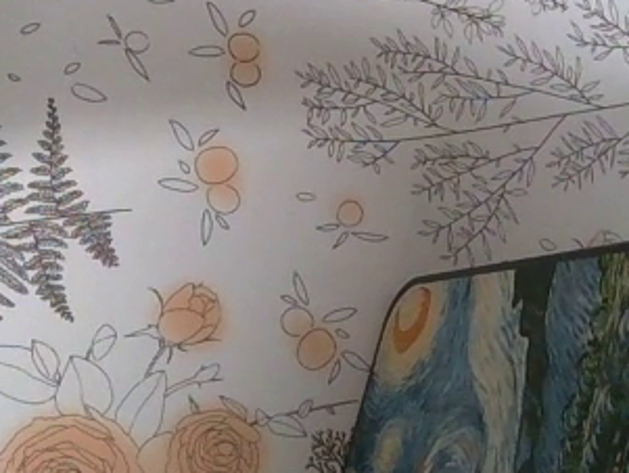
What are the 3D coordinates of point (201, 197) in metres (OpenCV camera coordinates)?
(-0.033, -0.011, 0.236)

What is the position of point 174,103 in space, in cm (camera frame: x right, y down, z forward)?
(-4.1, -3.8, 23.7)

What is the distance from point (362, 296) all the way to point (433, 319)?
35mm

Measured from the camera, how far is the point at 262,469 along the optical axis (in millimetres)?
231

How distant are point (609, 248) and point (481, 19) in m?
0.137

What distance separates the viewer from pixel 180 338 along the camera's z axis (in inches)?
8.99

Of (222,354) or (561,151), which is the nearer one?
(222,354)

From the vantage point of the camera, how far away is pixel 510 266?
0.620ft

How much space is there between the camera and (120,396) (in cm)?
22.1

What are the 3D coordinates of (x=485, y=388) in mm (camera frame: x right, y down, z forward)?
(38, 34, 180)

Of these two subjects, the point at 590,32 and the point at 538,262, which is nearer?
the point at 538,262

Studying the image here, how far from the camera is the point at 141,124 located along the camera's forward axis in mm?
233

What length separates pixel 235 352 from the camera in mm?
233

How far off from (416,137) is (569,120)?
2.25 inches

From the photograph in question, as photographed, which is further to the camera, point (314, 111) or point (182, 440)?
point (314, 111)

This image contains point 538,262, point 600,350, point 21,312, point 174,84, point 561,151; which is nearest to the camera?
point 600,350

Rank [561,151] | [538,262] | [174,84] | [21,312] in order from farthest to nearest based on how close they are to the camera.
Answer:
1. [561,151]
2. [174,84]
3. [21,312]
4. [538,262]

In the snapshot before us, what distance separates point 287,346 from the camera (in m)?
0.238

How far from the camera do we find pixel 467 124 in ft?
0.877

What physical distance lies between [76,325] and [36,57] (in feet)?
0.247

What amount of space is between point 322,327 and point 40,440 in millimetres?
86

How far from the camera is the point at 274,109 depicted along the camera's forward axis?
0.809 feet

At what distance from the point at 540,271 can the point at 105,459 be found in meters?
0.125
